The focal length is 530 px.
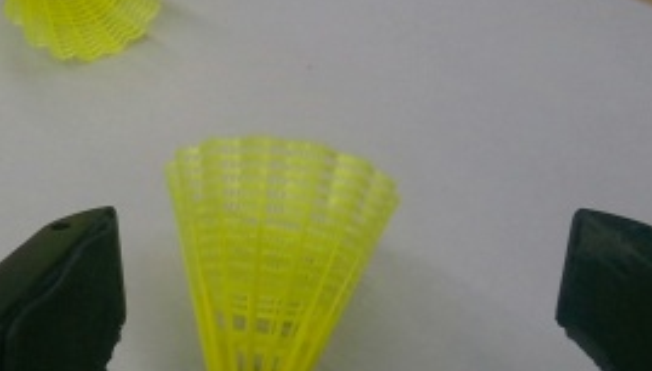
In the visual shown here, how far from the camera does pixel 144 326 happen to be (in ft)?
0.49

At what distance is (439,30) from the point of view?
0.883 feet

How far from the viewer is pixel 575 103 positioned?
24.9cm

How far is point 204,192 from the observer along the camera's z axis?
4.87 inches

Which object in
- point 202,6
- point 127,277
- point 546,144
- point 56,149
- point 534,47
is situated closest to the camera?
point 127,277

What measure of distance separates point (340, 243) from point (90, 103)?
13.1 cm

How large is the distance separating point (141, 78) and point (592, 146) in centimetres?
19.3

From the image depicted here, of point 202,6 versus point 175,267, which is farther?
point 202,6

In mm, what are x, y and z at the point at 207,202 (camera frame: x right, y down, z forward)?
(-28, 4, 124)

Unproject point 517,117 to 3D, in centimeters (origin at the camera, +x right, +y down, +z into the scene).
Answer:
(8.3, -3.0, 23.6)

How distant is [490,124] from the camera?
230 millimetres

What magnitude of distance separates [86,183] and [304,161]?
0.321 ft

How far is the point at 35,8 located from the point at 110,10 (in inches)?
1.17

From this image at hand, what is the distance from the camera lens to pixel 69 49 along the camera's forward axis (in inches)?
8.29

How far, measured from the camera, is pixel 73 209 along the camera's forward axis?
0.17m

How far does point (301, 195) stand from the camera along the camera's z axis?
0.395 feet

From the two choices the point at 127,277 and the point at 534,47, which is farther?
the point at 534,47

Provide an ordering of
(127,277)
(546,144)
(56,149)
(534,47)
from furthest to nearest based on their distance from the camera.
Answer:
(534,47)
(546,144)
(56,149)
(127,277)

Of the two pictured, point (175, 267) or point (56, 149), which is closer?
point (175, 267)

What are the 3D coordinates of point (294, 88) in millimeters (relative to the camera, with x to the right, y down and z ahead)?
(-14, -41, 225)

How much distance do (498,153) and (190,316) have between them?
0.14 metres

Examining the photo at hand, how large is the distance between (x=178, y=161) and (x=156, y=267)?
0.05 metres

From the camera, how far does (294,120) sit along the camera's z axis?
0.700 ft
